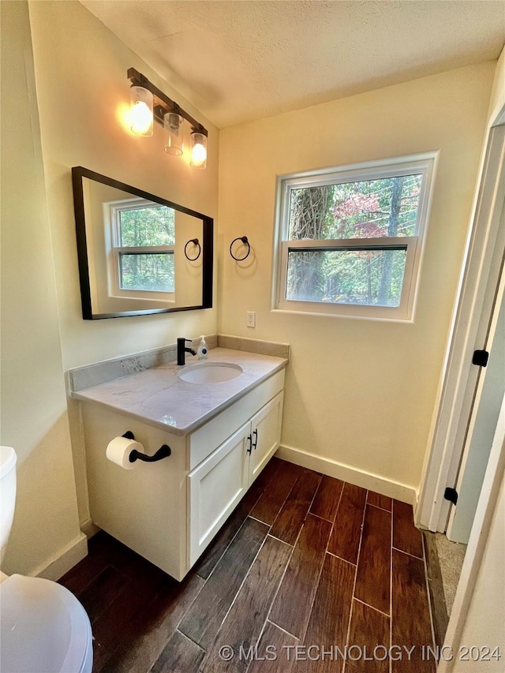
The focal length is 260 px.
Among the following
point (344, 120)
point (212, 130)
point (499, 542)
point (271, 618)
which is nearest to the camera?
point (499, 542)

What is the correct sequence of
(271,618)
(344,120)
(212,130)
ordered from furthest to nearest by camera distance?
1. (212,130)
2. (344,120)
3. (271,618)

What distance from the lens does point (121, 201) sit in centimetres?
128

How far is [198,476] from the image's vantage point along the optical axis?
3.49 feet

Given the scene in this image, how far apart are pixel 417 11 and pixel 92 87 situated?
1320 millimetres

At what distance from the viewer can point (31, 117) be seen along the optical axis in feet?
3.05

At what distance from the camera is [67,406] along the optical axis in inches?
45.3

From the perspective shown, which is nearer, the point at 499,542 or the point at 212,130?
the point at 499,542

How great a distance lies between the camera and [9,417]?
3.15 feet

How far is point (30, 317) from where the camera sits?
980 mm

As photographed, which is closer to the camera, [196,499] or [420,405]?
[196,499]

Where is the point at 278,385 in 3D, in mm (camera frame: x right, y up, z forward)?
(179, -331, 1792)

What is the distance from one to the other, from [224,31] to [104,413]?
171 centimetres

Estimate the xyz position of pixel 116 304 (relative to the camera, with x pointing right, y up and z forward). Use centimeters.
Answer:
(-67, 16, 131)

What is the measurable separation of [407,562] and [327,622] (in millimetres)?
518

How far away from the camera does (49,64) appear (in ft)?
3.21

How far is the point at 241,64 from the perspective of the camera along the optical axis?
4.20 feet

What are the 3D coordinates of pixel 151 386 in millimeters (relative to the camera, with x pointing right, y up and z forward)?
(-487, -244, 1281)

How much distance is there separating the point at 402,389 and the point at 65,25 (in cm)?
226

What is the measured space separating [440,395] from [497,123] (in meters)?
1.20

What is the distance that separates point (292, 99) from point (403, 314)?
54.8 inches

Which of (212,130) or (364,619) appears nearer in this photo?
(364,619)

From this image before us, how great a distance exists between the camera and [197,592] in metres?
1.13
